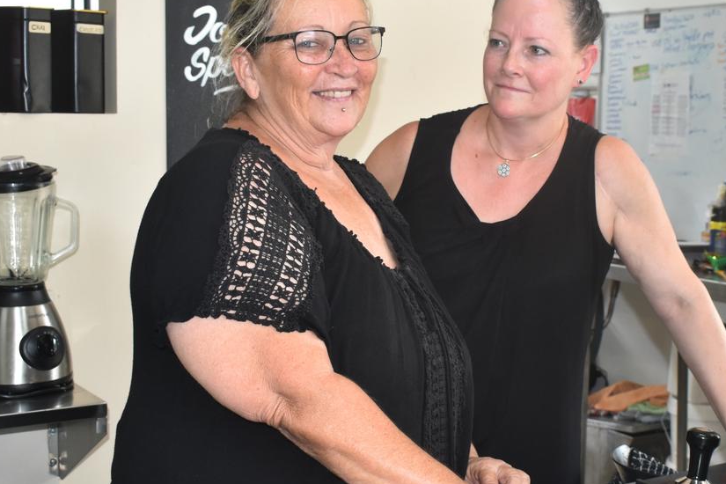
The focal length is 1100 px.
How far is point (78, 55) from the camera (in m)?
2.46
